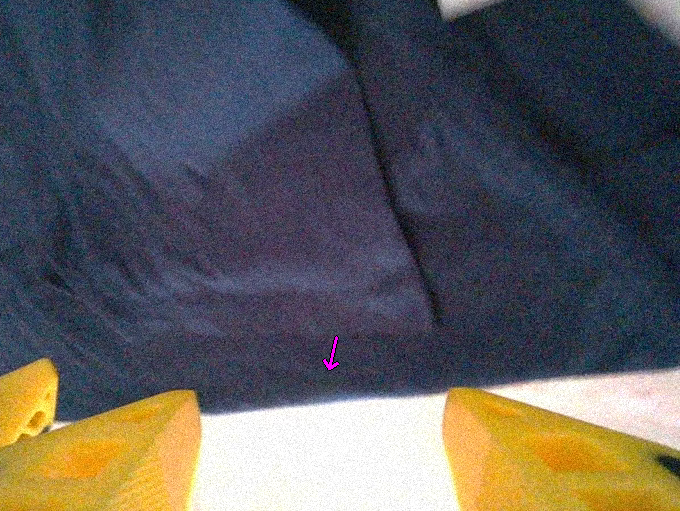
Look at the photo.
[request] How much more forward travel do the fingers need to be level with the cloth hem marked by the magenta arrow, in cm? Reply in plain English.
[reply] 9.9cm along the approach axis.
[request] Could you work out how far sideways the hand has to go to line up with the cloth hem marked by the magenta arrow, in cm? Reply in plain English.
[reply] Approximately 0.6cm right.
